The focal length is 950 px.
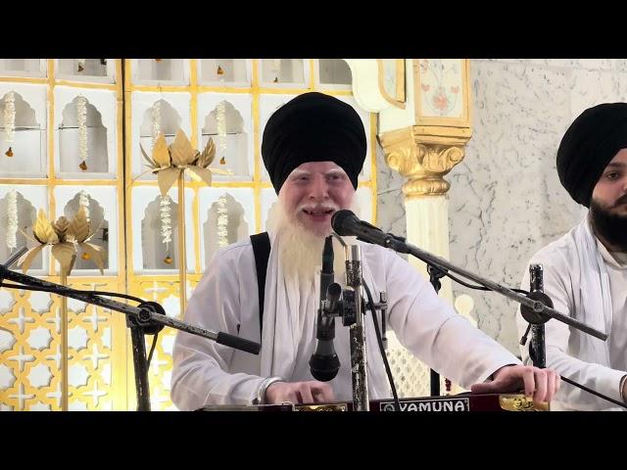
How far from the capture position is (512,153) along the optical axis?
513 cm

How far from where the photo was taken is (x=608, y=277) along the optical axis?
11.4ft

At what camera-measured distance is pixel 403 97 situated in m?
4.64

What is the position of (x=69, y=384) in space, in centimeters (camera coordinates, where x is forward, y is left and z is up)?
(440, 113, -69)

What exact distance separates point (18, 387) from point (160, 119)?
145 cm

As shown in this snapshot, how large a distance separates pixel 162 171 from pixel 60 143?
2.70 ft

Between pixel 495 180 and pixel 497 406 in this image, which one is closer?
pixel 497 406

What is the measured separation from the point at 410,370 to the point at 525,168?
133cm

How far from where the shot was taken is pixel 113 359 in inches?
176

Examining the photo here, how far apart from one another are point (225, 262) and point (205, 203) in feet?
6.13

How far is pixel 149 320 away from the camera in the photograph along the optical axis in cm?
214

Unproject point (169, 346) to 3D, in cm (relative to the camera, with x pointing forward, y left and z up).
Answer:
(449, 68, -53)

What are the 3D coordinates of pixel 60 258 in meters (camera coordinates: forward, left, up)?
(3.79, 1.01, -0.10)

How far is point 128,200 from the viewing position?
15.1 ft

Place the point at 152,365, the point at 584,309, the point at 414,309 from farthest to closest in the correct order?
the point at 152,365 → the point at 584,309 → the point at 414,309

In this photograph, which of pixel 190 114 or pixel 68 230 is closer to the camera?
pixel 68 230

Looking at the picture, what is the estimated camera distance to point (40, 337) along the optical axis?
14.5 ft

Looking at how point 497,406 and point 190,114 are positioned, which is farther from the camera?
point 190,114

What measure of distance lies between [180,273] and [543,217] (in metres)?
2.13

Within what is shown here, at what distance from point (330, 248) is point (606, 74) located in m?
3.45

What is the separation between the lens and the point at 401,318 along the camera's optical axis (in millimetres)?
2877

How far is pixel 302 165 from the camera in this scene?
3039mm

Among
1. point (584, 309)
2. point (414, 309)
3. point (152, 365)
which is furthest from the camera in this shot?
point (152, 365)
